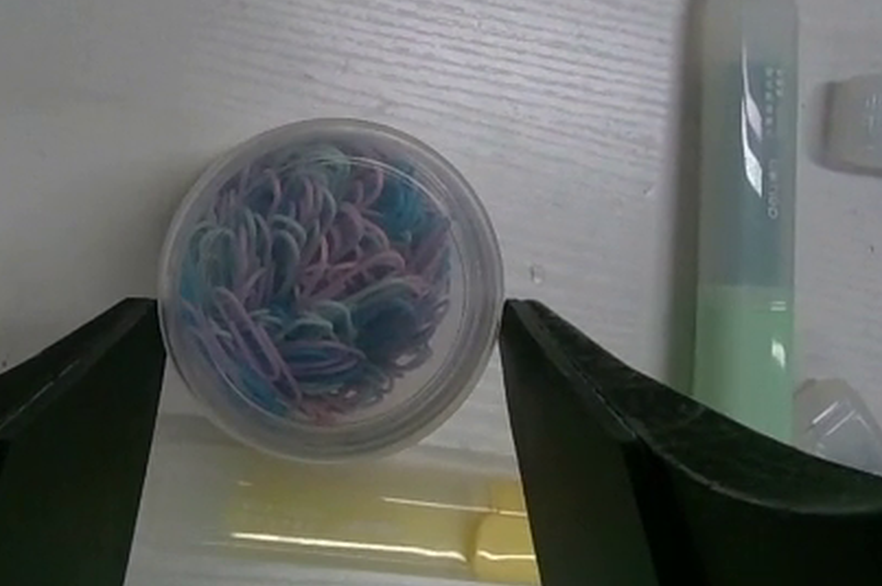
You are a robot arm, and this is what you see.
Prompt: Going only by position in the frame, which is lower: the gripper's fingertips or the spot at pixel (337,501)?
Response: the spot at pixel (337,501)

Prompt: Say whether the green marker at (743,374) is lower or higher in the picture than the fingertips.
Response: lower

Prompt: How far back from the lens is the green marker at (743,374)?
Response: 20.1 centimetres

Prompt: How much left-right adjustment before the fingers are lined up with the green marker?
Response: 9.5 centimetres right

